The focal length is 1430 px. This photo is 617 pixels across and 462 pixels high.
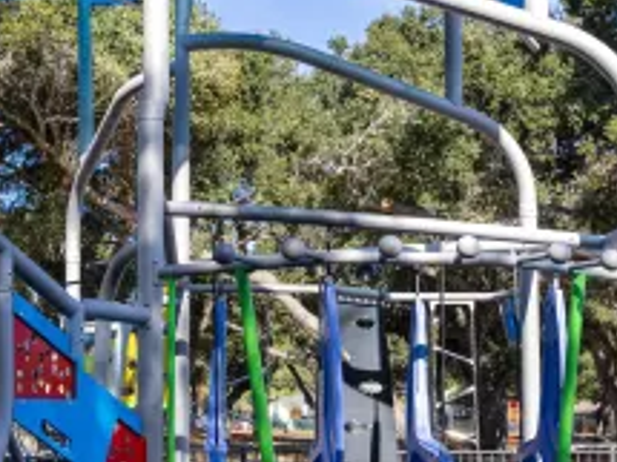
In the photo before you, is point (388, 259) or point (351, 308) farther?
point (351, 308)

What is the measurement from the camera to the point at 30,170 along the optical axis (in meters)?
27.5

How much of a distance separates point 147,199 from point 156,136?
1.08ft

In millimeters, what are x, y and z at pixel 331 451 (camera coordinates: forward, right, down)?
(7812, 117, 1201)

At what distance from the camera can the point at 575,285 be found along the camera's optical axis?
27.1ft

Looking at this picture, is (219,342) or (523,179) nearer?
(219,342)

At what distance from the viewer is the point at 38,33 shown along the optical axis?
24.5 metres

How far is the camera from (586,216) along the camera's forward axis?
26477mm

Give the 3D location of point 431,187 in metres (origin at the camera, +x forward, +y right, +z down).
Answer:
(25.63, 2.12, -0.75)

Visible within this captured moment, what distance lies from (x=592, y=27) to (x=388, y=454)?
18.0 metres

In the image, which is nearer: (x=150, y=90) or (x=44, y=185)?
(x=150, y=90)

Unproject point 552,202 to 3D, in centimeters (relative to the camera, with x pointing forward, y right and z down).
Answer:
(2612, 425, -50)

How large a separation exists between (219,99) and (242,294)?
19.0 m

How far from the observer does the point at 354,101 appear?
92.4 feet

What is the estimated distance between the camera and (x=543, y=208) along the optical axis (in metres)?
26.3

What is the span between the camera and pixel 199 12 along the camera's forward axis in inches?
1085

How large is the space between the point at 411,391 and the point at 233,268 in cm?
206

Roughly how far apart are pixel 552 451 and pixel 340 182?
1835 cm

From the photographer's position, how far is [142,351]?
7.27 meters

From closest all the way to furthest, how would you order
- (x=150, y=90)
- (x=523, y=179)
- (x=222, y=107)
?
(x=150, y=90), (x=523, y=179), (x=222, y=107)

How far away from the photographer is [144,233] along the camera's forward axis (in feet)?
24.1

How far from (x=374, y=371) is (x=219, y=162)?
16.4 meters

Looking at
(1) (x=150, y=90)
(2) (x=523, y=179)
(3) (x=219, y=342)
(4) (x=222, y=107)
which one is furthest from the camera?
(4) (x=222, y=107)
